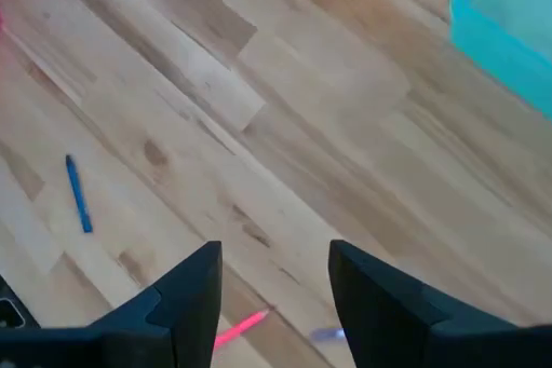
The fingertips would draw even with the long pink stick at (253, 319) after a forward move of sixteen centimetres.
In the camera picture, the vertical way to aim at the long pink stick at (253, 319) is down.
The separation between the fingertips and the pen at (72, 173) measures thirty-four centimetres.
Measured from the fingertips in the gripper frame, the mint green bin at (546, 37) lies twenty centimetres to the right, seven centimetres up and seventeen centimetres forward.
